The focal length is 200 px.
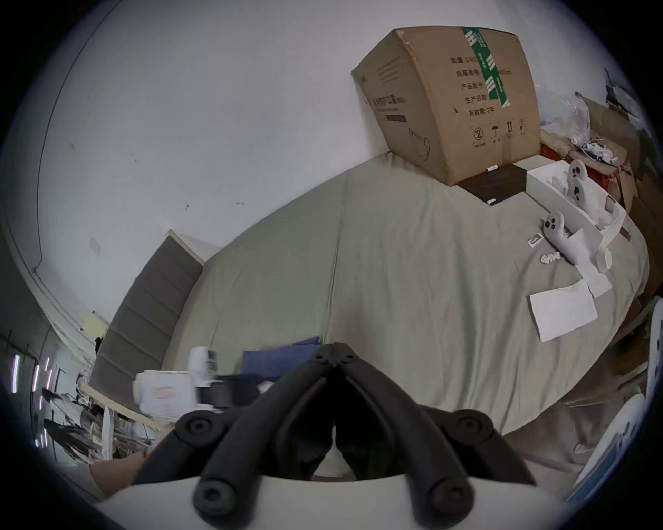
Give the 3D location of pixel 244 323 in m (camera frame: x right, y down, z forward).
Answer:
(-0.268, 0.180, 0.553)

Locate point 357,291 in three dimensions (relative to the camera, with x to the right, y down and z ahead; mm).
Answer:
(58, 58, 431)

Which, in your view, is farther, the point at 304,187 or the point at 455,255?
the point at 304,187

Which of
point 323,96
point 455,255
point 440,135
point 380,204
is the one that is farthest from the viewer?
point 323,96

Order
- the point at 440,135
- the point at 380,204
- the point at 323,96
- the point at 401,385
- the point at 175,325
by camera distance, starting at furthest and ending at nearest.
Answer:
the point at 175,325 > the point at 323,96 > the point at 380,204 > the point at 440,135 > the point at 401,385

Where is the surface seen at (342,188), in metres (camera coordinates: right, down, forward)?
(0.051, -0.351, 0.856)

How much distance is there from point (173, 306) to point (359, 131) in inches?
58.43

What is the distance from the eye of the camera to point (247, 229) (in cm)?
119.8

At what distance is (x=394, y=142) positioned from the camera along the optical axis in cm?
81.3

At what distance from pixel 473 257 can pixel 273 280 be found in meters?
0.570

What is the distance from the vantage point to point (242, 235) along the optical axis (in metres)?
1.190

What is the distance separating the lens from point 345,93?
29.40 inches

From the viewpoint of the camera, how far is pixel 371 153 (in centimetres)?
97.6

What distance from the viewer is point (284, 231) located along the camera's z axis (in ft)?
2.794

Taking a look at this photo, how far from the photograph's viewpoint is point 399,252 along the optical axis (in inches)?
17.53

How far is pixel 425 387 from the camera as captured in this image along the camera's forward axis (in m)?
0.238

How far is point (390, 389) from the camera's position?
0.065 metres

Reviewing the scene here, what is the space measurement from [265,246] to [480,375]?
871 mm

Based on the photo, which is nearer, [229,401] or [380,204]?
[229,401]

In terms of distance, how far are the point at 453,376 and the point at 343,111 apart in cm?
113.7

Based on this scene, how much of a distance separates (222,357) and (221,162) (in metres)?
1.008

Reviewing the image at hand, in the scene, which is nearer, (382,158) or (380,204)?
(380,204)

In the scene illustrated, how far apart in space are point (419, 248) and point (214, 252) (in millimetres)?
1396
